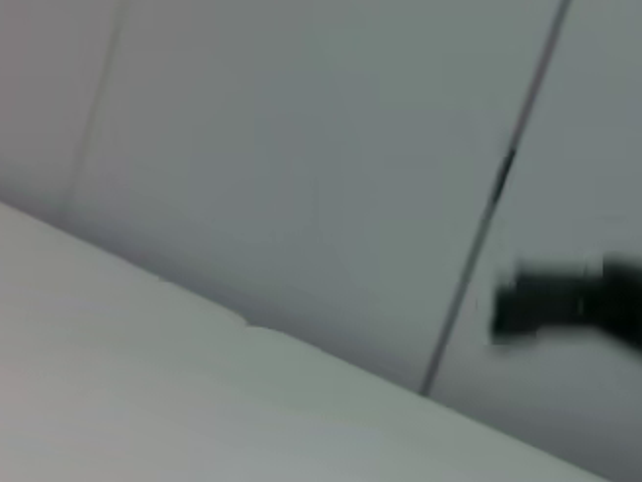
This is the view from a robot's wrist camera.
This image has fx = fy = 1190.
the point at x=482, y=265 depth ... 87.7 centimetres
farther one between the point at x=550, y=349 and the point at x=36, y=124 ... the point at x=36, y=124
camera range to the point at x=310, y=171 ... 93.6 centimetres
